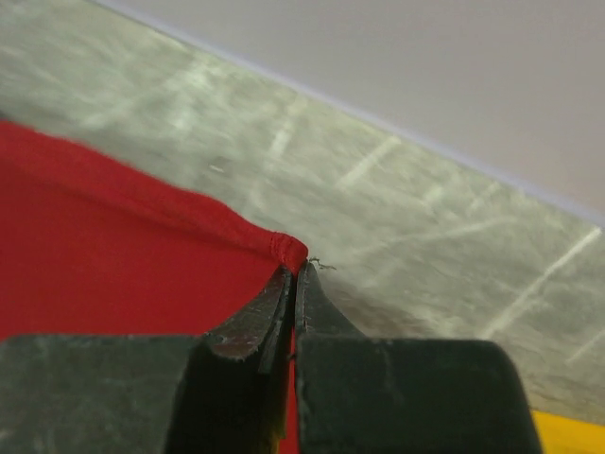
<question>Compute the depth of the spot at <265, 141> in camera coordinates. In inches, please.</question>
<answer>12.7 inches.</answer>
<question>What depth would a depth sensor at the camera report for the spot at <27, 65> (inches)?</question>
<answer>17.0 inches.</answer>
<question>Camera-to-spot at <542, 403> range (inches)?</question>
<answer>8.9 inches.</answer>
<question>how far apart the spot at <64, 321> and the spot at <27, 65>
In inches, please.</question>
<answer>14.2 inches.</answer>
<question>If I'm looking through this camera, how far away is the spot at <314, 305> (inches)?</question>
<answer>3.8 inches.</answer>
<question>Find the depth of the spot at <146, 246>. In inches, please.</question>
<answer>9.9 inches.</answer>
